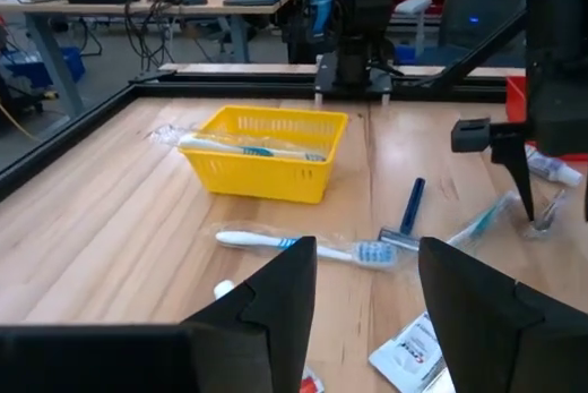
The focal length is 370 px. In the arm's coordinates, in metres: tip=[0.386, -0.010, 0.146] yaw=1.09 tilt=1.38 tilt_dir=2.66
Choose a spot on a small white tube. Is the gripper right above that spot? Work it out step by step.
Small white tube: at (548, 167)
Where the gripper would land: below the image
Error right in the image ≈ 0.222 m
Error up in the image ≈ 0.275 m
Image right, in the arm's axes = (cos(yaw), sin(yaw)) = (cos(1.09), sin(1.09)) = (0.462, 0.887)
Image up, in the arm's axes = (-sin(yaw), cos(yaw)) = (-0.887, 0.462)
Move = error right × image right + error up × image up = 0.222 × (0.462, 0.887) + 0.275 × (-0.887, 0.462) = (-0.141, 0.324) m
New position = tip + move = (0.386, -0.010) + (-0.141, 0.324) = (0.245, 0.314) m
Length of the move = √((-0.141)² + 0.324²) = 0.353 m
Lined up (within 0.02 m)? 0.353 ≥ 0.02, so no
